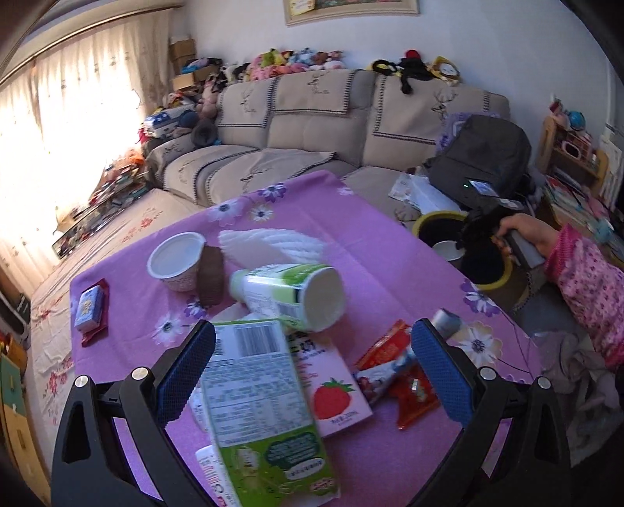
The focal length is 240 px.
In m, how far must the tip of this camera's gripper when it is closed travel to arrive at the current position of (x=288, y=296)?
0.055

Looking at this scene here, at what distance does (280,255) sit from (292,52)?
1824 millimetres

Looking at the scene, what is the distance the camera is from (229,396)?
139 millimetres

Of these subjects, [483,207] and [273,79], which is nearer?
[483,207]

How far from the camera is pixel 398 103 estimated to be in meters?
1.000

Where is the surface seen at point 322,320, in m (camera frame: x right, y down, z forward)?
(0.010, 0.050, 0.187)

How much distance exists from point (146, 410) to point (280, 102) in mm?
1754

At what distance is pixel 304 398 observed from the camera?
0.161 meters

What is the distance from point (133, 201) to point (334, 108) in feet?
6.530

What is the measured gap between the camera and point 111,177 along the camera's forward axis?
175.6 cm

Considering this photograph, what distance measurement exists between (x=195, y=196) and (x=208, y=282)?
1.405 meters

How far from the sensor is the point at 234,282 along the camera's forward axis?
26.8 cm

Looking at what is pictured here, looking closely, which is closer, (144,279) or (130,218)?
(144,279)

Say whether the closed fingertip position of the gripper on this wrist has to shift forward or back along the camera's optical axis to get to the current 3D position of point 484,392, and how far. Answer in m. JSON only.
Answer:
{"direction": "back", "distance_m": 0.079}

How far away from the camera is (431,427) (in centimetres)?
16.5

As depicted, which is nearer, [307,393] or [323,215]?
[307,393]

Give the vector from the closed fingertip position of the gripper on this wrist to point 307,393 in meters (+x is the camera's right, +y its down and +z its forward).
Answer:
(-0.002, 0.077, 0.045)

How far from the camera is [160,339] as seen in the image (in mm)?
254

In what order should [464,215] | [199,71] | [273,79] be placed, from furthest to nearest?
[199,71], [273,79], [464,215]

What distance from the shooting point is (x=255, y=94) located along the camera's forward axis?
1.476 m

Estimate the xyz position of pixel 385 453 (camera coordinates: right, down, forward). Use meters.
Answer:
(0.068, 0.178, 0.155)

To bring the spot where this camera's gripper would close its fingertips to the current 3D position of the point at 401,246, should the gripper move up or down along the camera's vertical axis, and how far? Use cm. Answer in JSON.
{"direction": "up", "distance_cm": 5.1}

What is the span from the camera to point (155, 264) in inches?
11.50

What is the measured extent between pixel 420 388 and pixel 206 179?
4.860 feet

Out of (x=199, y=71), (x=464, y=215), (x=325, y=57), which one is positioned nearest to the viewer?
(x=464, y=215)

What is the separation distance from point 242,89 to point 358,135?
43.27 inches

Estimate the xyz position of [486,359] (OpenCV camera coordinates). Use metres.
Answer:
(0.205, 0.119, 0.204)
